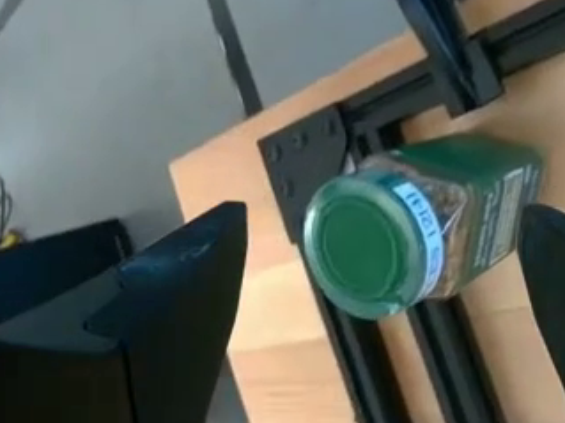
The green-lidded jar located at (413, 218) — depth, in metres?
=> The green-lidded jar located at (413, 218) sits about 0.168 metres away.
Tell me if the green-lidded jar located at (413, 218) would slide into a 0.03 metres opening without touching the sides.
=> no
